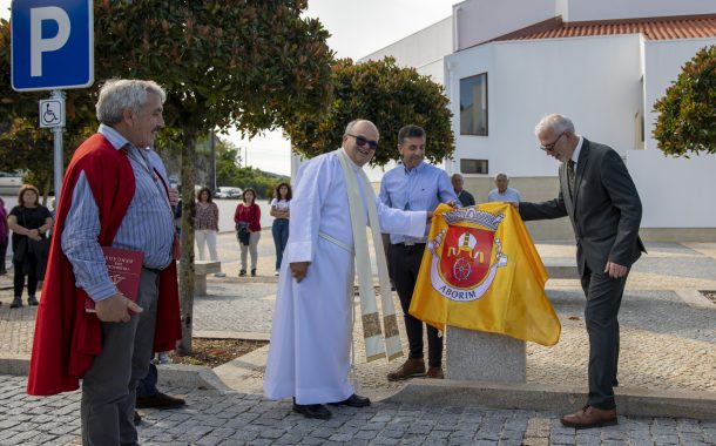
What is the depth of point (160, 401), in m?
5.074
